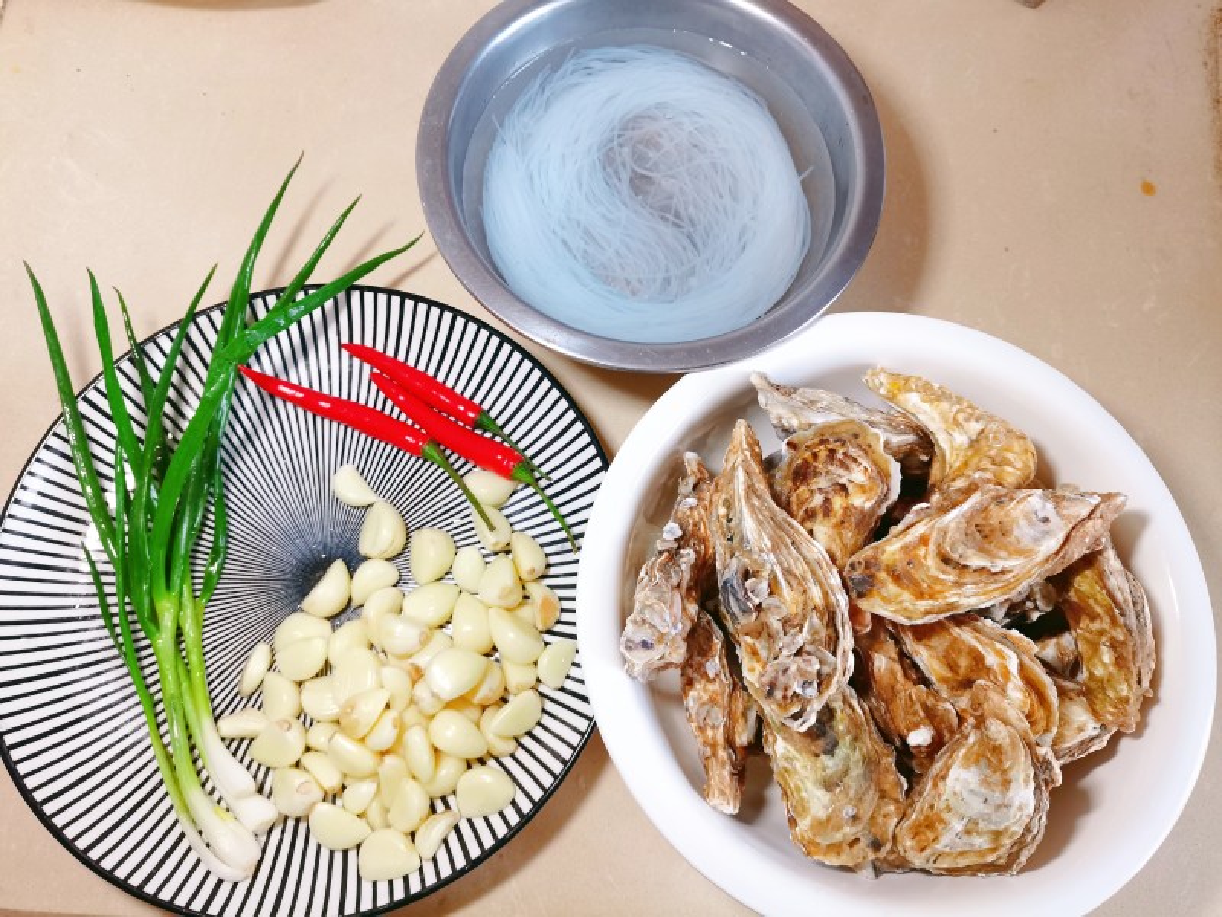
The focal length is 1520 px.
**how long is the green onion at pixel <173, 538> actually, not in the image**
28 centimetres

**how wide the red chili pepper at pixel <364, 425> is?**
1 centimetre

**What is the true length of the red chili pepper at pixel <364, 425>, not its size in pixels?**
12 centimetres

